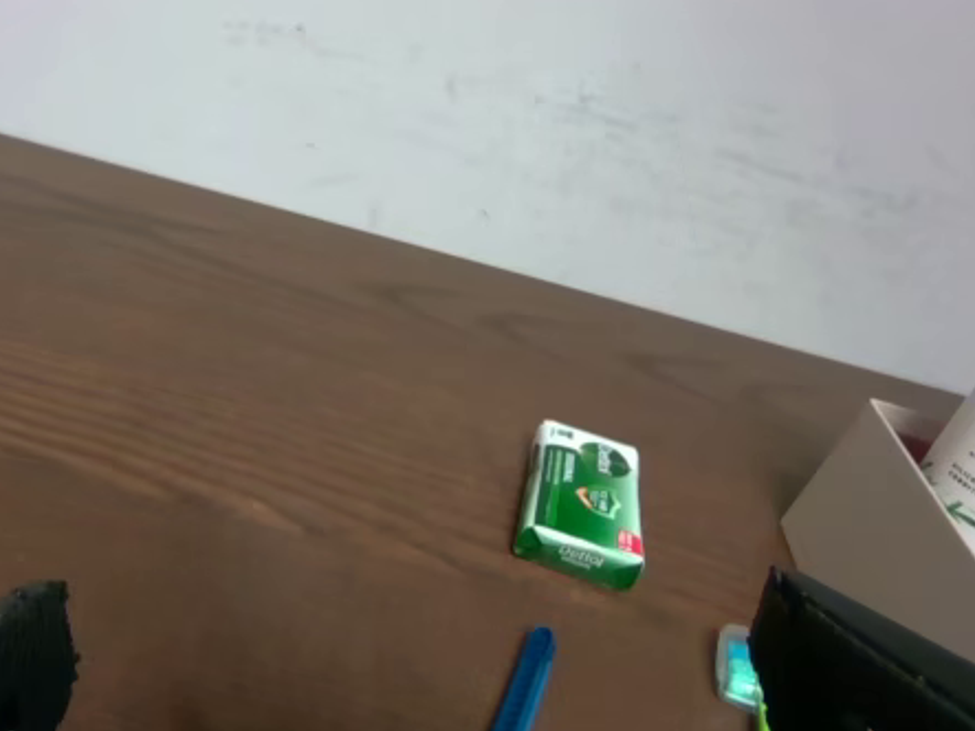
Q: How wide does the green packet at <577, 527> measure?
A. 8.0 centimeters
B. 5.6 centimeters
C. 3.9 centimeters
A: B
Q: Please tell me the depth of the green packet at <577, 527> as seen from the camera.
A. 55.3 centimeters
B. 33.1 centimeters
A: B
